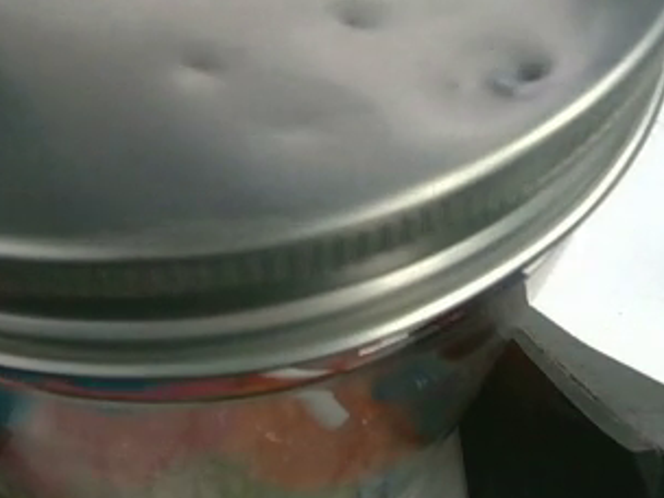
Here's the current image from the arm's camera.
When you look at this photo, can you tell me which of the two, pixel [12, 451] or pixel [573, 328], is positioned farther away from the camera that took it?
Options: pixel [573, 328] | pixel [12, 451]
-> pixel [573, 328]
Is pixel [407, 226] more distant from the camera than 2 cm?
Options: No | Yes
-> Yes
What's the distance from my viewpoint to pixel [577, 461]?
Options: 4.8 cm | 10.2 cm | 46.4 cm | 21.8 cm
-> 10.2 cm
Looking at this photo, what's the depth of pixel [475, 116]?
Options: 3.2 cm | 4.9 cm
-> 4.9 cm
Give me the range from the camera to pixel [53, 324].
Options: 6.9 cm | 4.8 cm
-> 4.8 cm
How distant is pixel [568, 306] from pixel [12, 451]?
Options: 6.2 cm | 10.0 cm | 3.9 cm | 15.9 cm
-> 10.0 cm
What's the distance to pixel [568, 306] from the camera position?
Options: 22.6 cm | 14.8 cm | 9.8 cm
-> 14.8 cm
